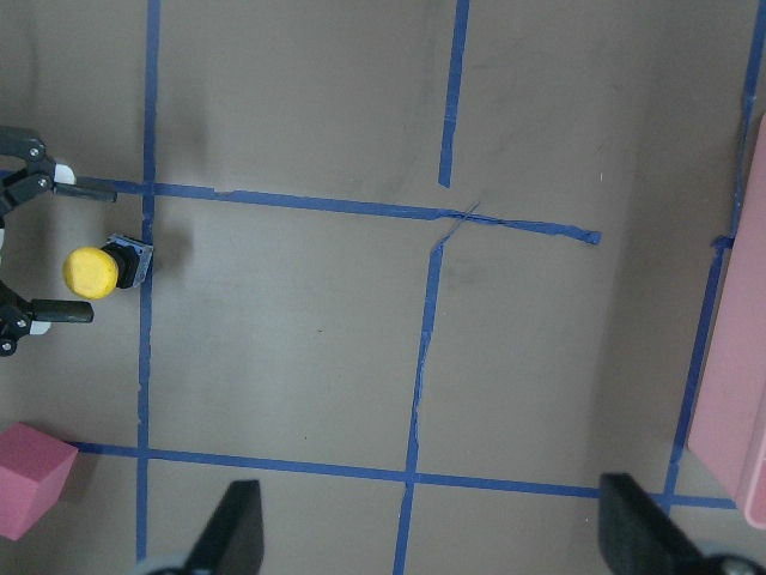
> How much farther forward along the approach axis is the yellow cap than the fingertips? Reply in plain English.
237 millimeters.
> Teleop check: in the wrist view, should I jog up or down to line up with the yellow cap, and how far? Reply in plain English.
Approximately 45 millimeters up.
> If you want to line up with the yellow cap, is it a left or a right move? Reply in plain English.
Hmm, left.
